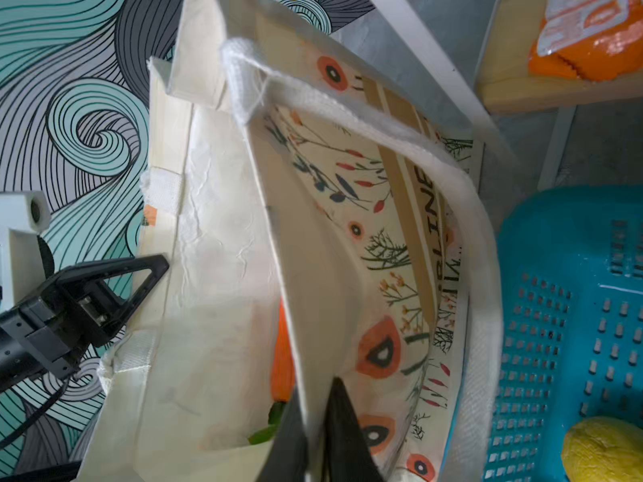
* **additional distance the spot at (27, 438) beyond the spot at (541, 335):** 31.8 cm
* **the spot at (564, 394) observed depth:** 21.7 cm
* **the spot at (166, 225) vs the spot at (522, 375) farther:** The spot at (166, 225)
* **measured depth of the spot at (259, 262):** 31.0 cm
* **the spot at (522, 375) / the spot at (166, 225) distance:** 31.8 cm
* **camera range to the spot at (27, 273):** 22.0 cm
